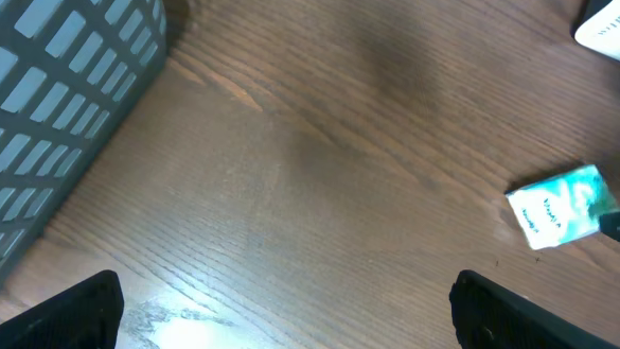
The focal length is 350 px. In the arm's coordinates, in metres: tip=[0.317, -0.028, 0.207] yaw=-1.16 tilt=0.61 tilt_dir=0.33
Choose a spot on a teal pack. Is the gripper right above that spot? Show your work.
Teal pack: pixel (560, 205)
Where the gripper would land: (268, 244)
Error right in the picture ~ 0.256 m
Error up in the picture ~ 0.036 m
Picture right, in the arm's axes = (cos(yaw), sin(yaw)) = (cos(-1.16), sin(-1.16)) = (0.399, -0.917)
Picture up, in the arm's axes = (-sin(yaw), cos(yaw)) = (0.917, 0.399)
Move = error right * picture right + error up * picture up = 0.256 * (0.399, -0.917) + 0.036 * (0.917, 0.399) = (0.135, -0.220) m
Goal = tip + move = (0.317, -0.028) + (0.135, -0.220) = (0.452, -0.248) m
Distance to move = sqrt(0.135**2 + (-0.220)**2) = 0.258 m
Lined up (within 0.02 m)? 0.258 >= 0.02, so no
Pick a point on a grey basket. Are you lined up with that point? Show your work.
Grey basket: pixel (53, 40)
Where the gripper would land: (268, 244)
Error right in the picture ~ -0.115 m
Error up in the picture ~ 0.111 m
Picture right, in the arm's axes = (cos(yaw), sin(yaw)) = (cos(-1.16), sin(-1.16)) = (0.399, -0.917)
Picture up, in the arm's axes = (-sin(yaw), cos(yaw)) = (0.917, 0.399)
Move = error right * picture right + error up * picture up = -0.115 * (0.399, -0.917) + 0.111 * (0.917, 0.399) = (0.056, 0.150) m
Goal = tip + move = (0.317, -0.028) + (0.056, 0.150) = (0.373, 0.122) m
Distance to move = sqrt(0.056**2 + 0.150**2) = 0.160 m
Lined up (within 0.02 m)? 0.160 >= 0.02, so no
